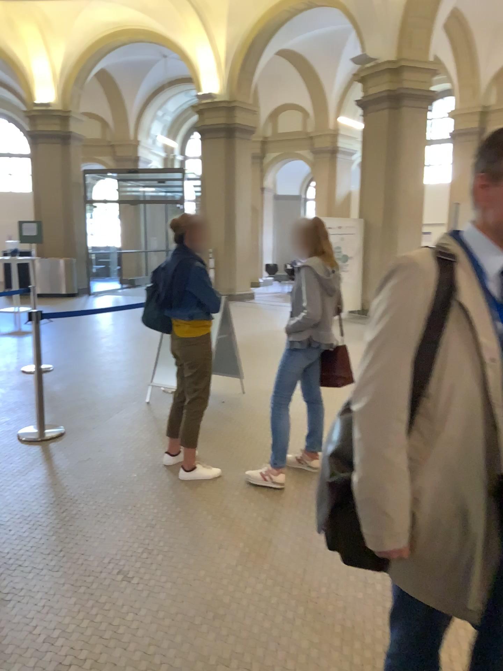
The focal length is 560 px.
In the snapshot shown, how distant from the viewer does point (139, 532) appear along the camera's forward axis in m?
2.90

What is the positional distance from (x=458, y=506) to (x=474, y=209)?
25.8 inches

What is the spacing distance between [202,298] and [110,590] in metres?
1.66

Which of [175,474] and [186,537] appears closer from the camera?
[186,537]

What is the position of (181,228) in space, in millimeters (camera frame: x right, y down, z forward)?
(-431, -633, 3369)

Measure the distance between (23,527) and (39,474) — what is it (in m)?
0.68

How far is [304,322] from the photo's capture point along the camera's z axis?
132 inches

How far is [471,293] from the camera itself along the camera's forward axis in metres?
1.21

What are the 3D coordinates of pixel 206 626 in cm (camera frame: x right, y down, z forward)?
(-18, 114, 219)

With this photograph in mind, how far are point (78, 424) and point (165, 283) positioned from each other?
1752 mm

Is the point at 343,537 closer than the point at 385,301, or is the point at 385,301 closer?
the point at 385,301

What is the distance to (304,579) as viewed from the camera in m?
2.50

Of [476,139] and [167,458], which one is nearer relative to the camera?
[476,139]

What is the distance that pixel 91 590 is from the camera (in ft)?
7.95

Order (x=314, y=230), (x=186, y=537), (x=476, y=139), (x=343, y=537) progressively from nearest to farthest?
(x=476, y=139), (x=343, y=537), (x=186, y=537), (x=314, y=230)

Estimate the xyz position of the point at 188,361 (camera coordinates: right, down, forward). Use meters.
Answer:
(-0.40, 0.17, 3.48)

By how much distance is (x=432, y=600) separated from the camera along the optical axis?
1245 mm

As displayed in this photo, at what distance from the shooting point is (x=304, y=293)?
10.8ft

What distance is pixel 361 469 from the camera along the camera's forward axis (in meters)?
1.19

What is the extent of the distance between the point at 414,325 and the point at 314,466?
2.66 m

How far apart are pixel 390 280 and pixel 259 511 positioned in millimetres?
2191

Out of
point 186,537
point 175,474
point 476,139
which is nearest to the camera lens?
point 476,139

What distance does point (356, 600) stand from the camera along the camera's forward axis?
2381 millimetres
